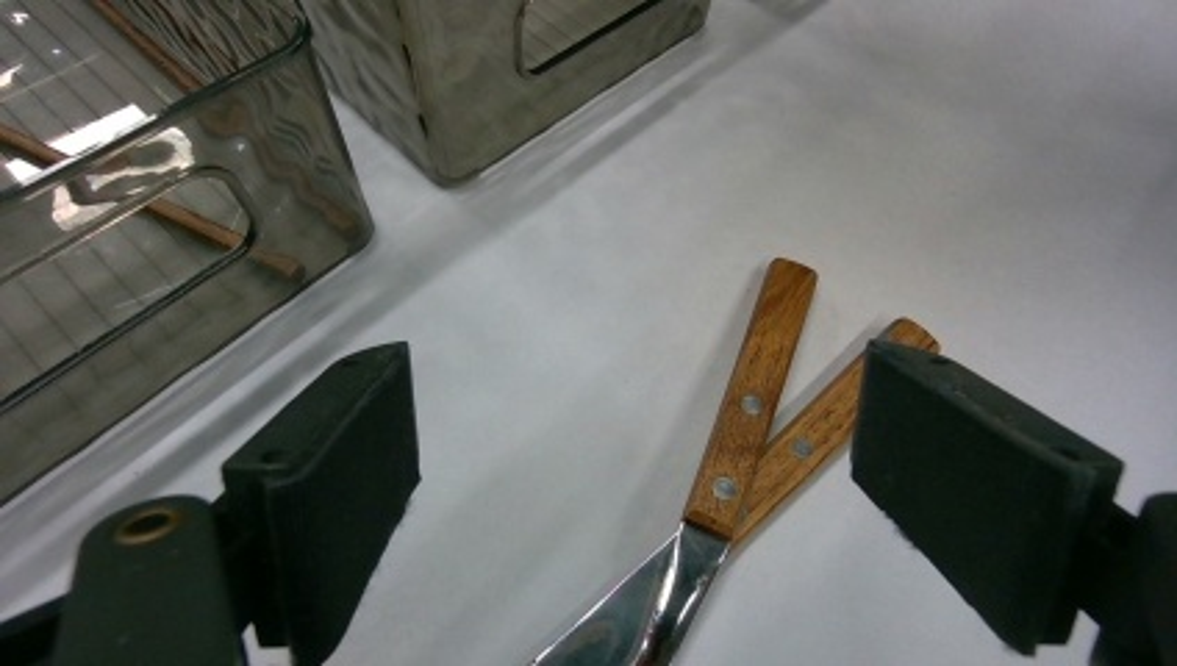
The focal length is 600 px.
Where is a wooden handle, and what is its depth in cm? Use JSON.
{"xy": [734, 450], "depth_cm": 15.9}
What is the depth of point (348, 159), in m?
0.17
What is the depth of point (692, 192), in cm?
22.5
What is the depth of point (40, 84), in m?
0.23
